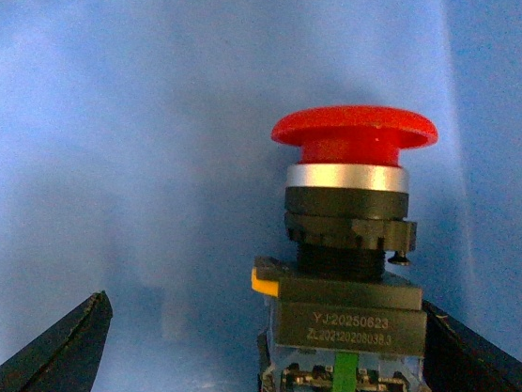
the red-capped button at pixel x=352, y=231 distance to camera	0.08 m
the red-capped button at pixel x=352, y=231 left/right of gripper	right
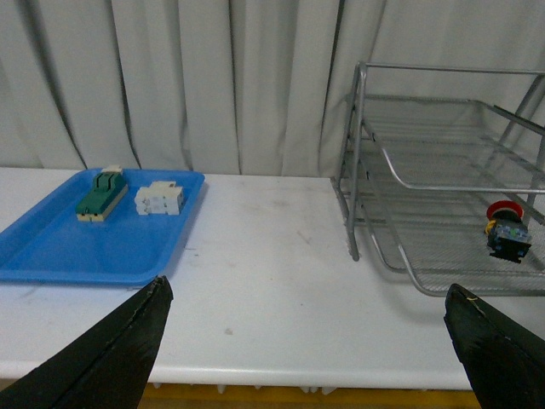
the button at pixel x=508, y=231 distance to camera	0.37 m
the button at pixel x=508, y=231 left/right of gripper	right
